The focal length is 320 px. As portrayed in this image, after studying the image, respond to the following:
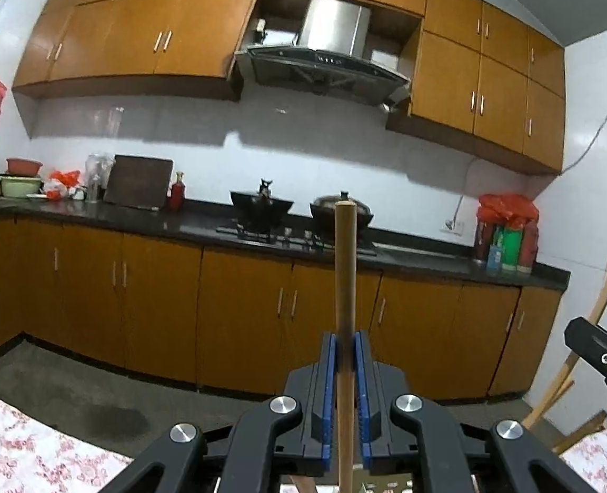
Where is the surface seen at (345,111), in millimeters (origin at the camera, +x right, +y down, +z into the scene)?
(233, -805, 1812)

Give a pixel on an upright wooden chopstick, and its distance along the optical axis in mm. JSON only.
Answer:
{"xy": [345, 275], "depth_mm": 105}

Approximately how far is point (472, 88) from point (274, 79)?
1.096m

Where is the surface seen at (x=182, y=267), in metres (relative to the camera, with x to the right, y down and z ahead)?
(-0.508, 0.084, 1.298)

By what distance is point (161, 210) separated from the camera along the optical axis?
1.730 metres

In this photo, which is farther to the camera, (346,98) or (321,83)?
(346,98)

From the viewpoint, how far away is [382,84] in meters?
1.451

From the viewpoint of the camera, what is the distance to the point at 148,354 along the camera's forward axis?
1.352 meters

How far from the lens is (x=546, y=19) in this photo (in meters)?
1.329

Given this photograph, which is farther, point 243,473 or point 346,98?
point 346,98

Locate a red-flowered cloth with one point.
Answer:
[31, 470]

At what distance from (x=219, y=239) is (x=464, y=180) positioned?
1563mm

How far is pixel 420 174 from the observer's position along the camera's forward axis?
188.3cm

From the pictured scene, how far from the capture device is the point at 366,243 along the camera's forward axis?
5.875 ft

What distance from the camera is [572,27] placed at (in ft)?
3.980

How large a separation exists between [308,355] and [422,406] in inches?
54.79

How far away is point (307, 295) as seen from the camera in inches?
53.07

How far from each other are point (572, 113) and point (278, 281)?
6.832ft

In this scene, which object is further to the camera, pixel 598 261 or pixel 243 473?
pixel 598 261
